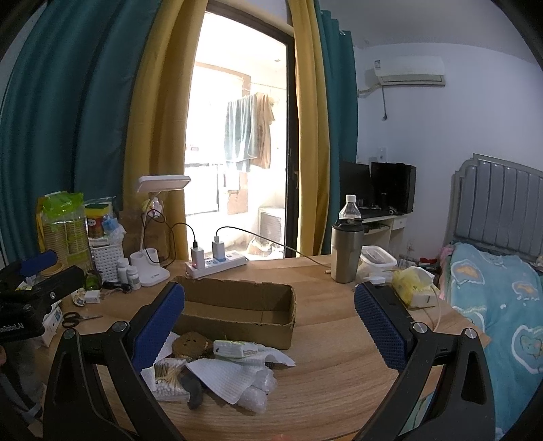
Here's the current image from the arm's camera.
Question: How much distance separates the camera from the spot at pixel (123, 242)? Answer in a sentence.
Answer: In this image, the depth of the spot at pixel (123, 242) is roughly 20.9 inches.

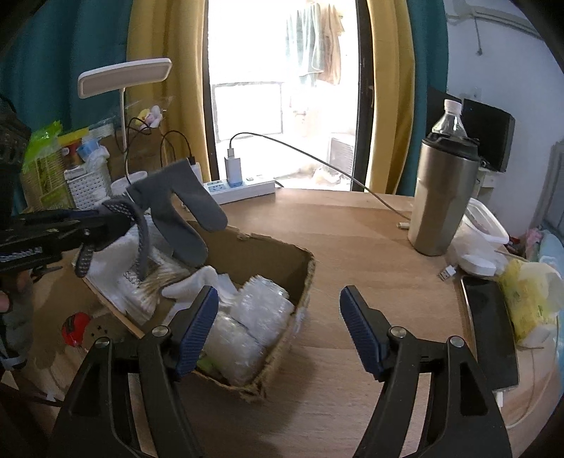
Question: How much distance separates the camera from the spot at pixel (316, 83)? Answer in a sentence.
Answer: In this image, the depth of the spot at pixel (316, 83) is roughly 52.5 inches.

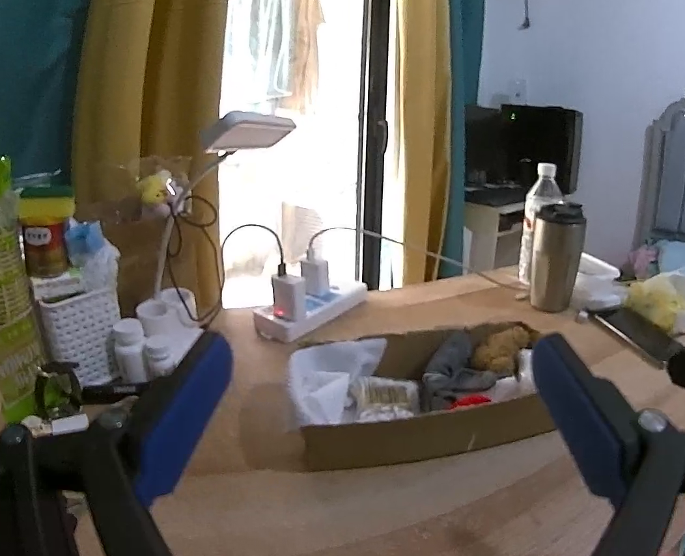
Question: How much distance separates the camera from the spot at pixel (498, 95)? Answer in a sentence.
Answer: In this image, the depth of the spot at pixel (498, 95) is roughly 79.9 inches.

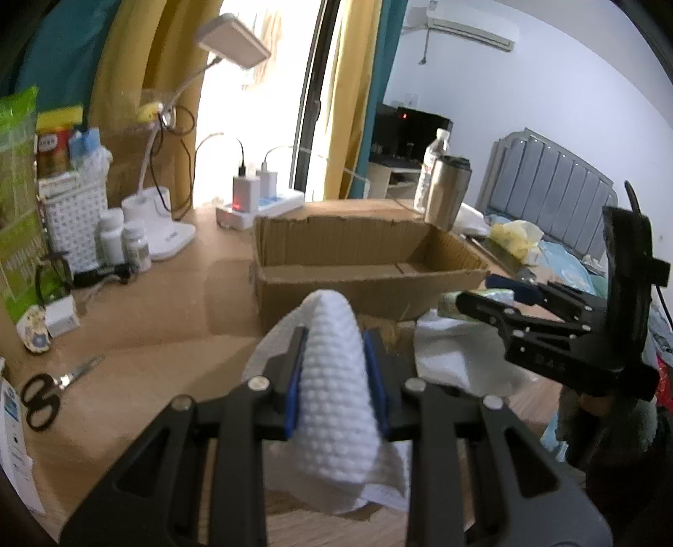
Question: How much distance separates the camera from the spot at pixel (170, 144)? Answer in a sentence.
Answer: In this image, the depth of the spot at pixel (170, 144) is roughly 12.7 inches.

